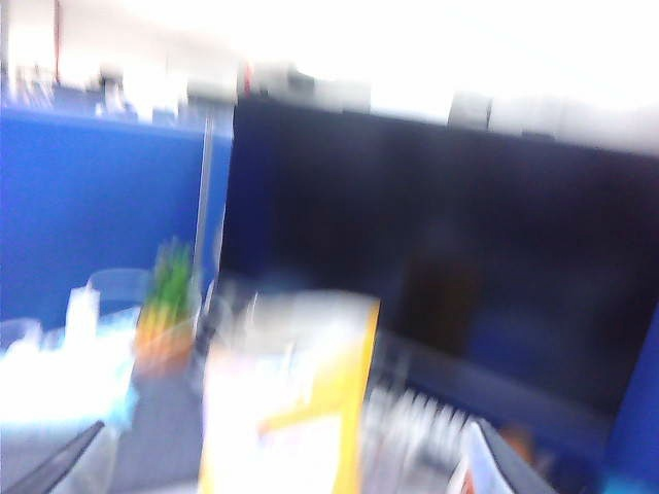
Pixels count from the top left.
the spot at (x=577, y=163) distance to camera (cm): 51.0
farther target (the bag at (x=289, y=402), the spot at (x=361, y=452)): spot at (x=361, y=452)
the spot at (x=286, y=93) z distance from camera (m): 0.681
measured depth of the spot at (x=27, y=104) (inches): 28.9
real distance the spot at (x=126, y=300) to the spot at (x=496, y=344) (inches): 28.2
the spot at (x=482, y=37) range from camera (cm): 84.3
